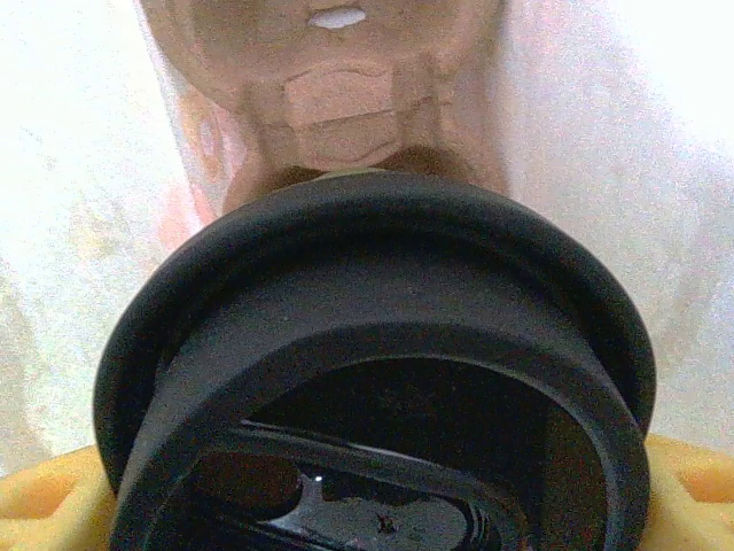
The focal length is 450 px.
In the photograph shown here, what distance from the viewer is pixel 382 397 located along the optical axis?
0.07m

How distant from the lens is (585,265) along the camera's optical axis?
0.210ft

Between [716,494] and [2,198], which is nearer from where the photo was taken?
[716,494]

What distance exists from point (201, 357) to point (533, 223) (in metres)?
0.05

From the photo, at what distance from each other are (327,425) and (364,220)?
0.098 ft

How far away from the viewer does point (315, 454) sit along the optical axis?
64 millimetres

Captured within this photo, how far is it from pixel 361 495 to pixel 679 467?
0.05 meters

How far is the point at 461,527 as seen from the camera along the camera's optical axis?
0.08 metres

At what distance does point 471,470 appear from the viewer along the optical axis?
69mm

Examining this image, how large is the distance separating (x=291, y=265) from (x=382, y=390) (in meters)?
0.02

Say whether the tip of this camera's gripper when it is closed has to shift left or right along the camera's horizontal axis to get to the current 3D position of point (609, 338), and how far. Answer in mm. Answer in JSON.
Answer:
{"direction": "right", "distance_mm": 37}

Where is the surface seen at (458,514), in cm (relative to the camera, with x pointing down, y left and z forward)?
(4.2, -1.5, 7.7)

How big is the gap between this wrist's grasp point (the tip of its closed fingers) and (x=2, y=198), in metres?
0.19

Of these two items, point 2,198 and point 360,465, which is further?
point 2,198

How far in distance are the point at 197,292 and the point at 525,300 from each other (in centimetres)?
4.6

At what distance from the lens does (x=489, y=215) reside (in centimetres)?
6.0

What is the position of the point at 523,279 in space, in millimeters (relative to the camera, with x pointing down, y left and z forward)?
(1, -22, 63)

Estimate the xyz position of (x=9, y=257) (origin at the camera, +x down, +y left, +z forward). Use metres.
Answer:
(-0.008, 0.159, 0.195)

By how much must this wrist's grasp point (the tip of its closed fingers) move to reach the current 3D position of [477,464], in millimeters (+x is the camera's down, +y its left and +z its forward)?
(-6, -15, -24)

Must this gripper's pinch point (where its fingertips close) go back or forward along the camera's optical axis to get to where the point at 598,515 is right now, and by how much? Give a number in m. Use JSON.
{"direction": "back", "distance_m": 0.023}

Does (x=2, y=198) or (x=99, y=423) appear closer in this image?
(x=99, y=423)

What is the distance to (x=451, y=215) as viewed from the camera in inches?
2.37

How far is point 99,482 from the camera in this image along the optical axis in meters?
0.07

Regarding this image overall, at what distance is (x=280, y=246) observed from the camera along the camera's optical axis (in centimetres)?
6.2
